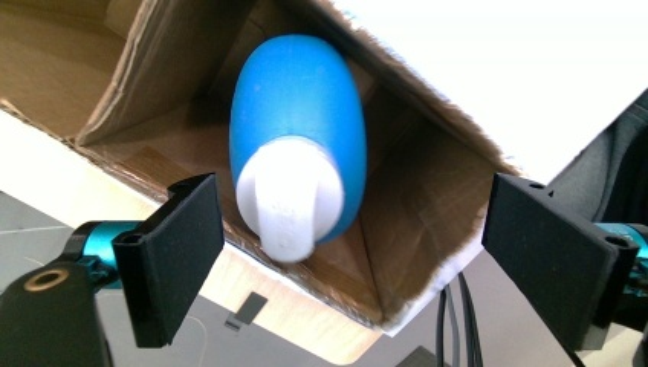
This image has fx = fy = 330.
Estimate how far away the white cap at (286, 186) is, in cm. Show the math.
Actual size ≈ 3.4 cm
Edge pixels: (261, 146), (320, 240)
Size in the image = √((320 - 261)² + (240 - 146)²) = 111 px
Depth = focal length × actual size / size in the image = 330 × 3.4 / 111 = 10.1 cm
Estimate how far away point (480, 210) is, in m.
0.14
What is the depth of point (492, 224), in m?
0.10
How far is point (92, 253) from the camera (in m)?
0.07
